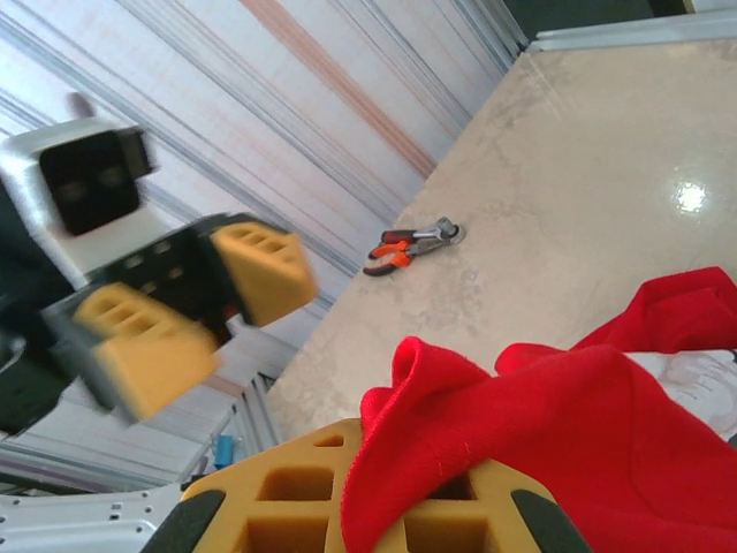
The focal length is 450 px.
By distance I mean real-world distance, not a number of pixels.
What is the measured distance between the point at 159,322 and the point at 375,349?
0.47 meters

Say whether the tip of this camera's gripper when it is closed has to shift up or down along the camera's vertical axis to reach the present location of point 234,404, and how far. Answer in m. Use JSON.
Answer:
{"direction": "down", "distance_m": 0.204}

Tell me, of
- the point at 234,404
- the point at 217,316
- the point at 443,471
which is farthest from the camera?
the point at 234,404

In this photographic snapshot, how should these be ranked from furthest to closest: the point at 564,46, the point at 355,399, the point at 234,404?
the point at 234,404 > the point at 564,46 > the point at 355,399

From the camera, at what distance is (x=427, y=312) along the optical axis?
0.59m

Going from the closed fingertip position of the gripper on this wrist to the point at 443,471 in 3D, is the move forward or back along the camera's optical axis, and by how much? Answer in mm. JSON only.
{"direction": "back", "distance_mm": 23}

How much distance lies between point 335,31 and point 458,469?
0.71 metres

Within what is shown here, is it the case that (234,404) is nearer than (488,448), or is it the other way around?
(488,448)

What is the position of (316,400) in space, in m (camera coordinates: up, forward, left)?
(-0.185, 0.663, 0.073)

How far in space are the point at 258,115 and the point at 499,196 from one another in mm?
364

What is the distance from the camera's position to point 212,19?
597 mm

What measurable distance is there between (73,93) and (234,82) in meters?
0.20

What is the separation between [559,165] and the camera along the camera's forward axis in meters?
0.55

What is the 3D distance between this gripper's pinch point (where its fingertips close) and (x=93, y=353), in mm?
126

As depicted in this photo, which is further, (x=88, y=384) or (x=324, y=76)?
(x=324, y=76)

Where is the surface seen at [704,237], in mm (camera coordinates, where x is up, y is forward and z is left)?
(31, 389, -293)

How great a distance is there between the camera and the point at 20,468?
65.4 centimetres

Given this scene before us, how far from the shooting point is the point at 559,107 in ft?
1.97

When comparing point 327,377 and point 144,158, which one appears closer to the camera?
point 144,158

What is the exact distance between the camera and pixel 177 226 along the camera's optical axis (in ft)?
2.21

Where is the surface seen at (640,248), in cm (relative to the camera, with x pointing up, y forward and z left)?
(2.4, 42.5, -26.0)

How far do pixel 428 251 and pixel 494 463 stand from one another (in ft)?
1.90

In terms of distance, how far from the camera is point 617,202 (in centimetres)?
46.7

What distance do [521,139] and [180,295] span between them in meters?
0.54

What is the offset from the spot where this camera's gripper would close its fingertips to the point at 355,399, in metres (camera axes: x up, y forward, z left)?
(-0.133, 0.509, 0.015)

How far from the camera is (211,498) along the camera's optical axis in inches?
2.44

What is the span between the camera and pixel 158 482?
2.673ft
